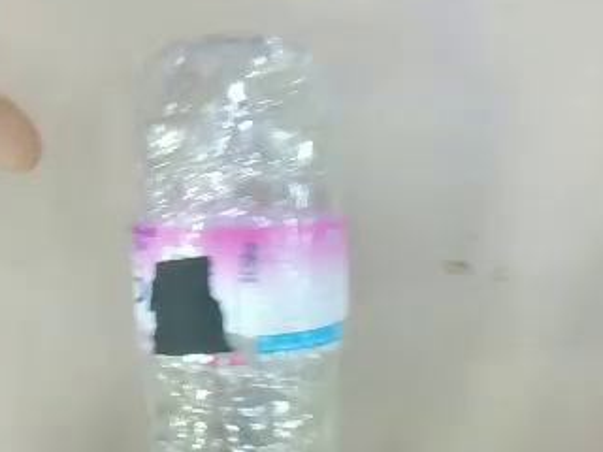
How much farther than the spot at pixel (x=283, y=358) is the spot at pixel (x=488, y=253) from the camera?
Around 4.1 centimeters

How much farther than the spot at pixel (x=178, y=106) is the spot at pixel (x=347, y=6) from the camera?
Around 4.0 centimeters

the depth at the spot at pixel (x=536, y=211)?
Around 20.7 centimeters

Less than 11 centimeters between the lens and the spot at pixel (x=600, y=121)? True or false?
False

How far off is the spot at pixel (x=596, y=394) from whoever took this picture?
Around 21.2 centimeters

